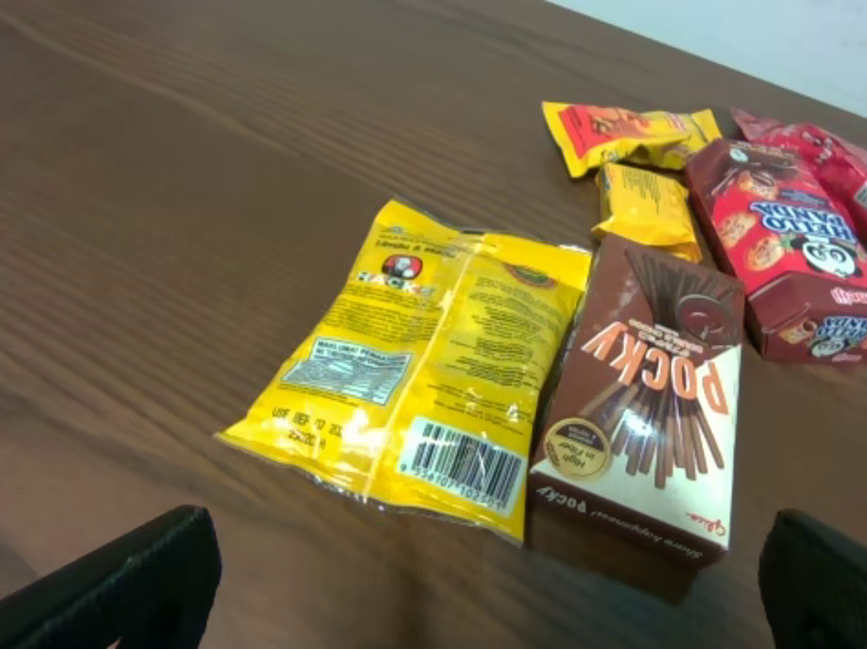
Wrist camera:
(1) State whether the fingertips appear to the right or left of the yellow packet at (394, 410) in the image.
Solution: right
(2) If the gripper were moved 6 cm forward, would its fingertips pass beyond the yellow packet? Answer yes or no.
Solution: no
